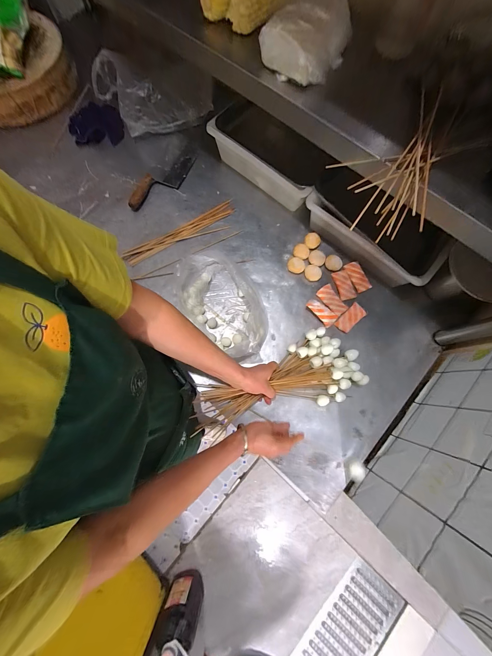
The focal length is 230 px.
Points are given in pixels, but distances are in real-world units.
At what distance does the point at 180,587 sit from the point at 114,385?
3.684ft

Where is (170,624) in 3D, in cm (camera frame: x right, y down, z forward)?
(-24.9, 98.2, 77.2)

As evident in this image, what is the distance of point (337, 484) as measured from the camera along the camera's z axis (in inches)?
19.52

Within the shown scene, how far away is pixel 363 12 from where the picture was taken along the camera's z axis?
0.396 meters

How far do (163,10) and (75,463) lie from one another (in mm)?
660

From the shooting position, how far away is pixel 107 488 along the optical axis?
0.790 ft

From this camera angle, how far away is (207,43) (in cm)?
39.3

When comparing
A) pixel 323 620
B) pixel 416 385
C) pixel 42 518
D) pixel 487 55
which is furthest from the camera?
pixel 323 620

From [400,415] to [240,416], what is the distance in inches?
14.60

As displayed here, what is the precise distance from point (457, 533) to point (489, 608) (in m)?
0.074

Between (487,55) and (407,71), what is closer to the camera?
(487,55)

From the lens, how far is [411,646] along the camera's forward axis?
1043 mm

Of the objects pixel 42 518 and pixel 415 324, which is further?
pixel 415 324

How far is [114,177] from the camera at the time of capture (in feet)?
2.032

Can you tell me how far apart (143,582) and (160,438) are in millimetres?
839

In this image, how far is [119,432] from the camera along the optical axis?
0.267m

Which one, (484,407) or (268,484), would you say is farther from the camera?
(268,484)

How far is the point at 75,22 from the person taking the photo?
1.921ft

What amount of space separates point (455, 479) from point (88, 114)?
3.515ft

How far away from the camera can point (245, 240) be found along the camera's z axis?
64.5 centimetres

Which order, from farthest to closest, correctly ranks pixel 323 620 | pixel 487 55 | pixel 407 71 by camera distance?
1. pixel 323 620
2. pixel 407 71
3. pixel 487 55

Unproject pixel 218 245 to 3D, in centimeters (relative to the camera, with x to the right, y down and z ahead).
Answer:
(-7.6, -22.5, 63.7)

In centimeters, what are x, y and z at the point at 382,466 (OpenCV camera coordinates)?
(27.7, 28.3, 47.5)
